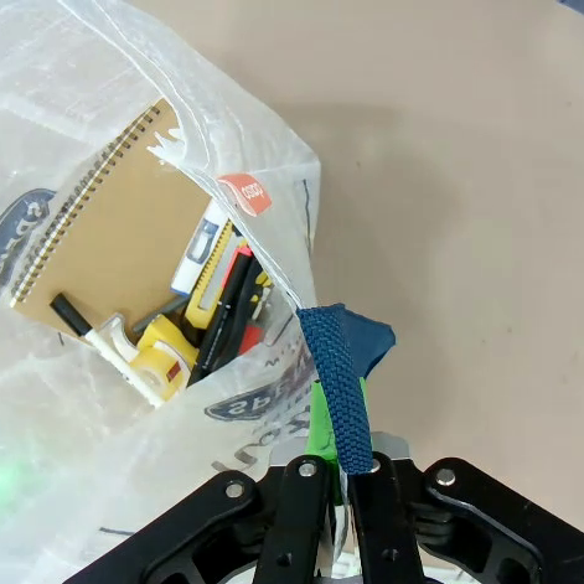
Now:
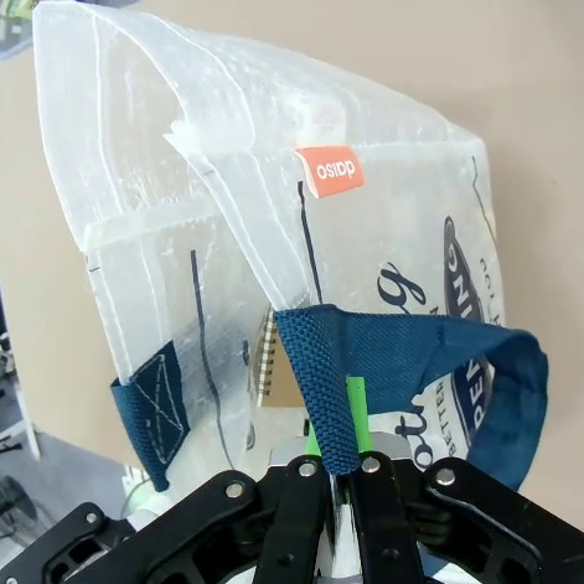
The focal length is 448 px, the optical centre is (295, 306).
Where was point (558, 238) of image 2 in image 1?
[354, 214]
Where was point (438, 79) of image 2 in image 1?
[269, 41]
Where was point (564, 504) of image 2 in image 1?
hidden
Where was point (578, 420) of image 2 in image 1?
hidden
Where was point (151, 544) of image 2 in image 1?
on the gripper
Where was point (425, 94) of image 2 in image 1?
[252, 53]
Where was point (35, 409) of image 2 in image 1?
out of view
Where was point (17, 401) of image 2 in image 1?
out of view
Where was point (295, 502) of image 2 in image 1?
on the gripper
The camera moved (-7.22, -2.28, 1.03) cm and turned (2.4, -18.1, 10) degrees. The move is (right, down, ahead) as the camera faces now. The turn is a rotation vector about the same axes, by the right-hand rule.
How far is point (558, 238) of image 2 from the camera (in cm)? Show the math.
Match in image 1: (354, 214)
Lens distortion: too large to triangulate
Depth by eye ~ 32.5 cm
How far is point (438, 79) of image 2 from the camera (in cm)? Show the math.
Match in image 1: (269, 41)
Lens distortion: too large to triangulate
Depth by eye ~ 32.5 cm
